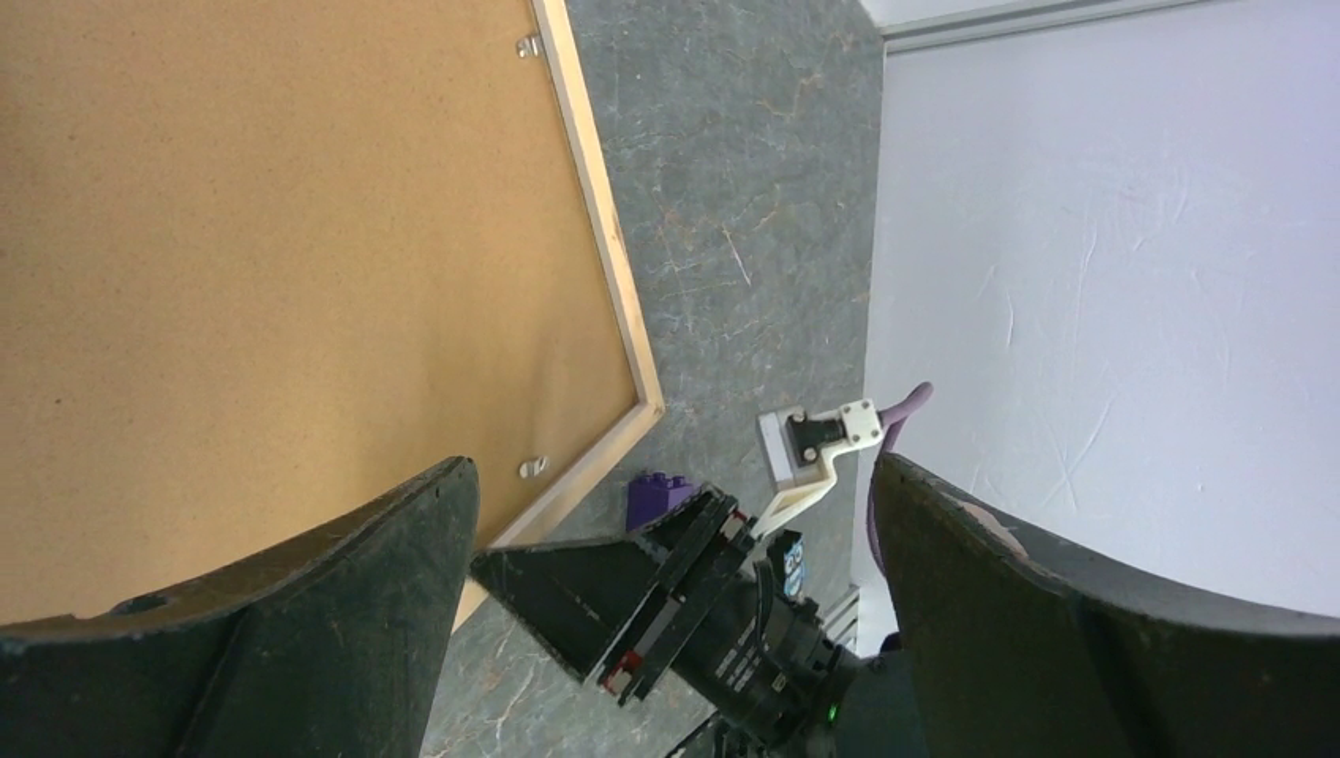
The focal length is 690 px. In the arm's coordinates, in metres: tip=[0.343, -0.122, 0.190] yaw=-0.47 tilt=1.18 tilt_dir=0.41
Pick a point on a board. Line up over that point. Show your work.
Board: pixel (323, 296)
Where the gripper would land: (270, 415)
Gap right in the picture ~ 0.021 m
Gap up in the picture ~ 0.042 m
Picture right, in the arm's axes = (cos(yaw), sin(yaw)) = (cos(-0.47), sin(-0.47)) = (0.892, -0.453)
Picture up, in the arm's axes = (-sin(yaw), cos(yaw)) = (0.453, 0.892)
Move = gap right * picture right + gap up * picture up = 0.021 * (0.892, -0.453) + 0.042 * (0.453, 0.892) = (0.038, 0.028) m
Target = tip + move = (0.343, -0.122) + (0.038, 0.028) = (0.381, -0.094) m
Length of the move = sqrt(0.038**2 + 0.028**2) = 0.047 m
Already lined up (within 0.02 m)? 0.047 >= 0.02, so no
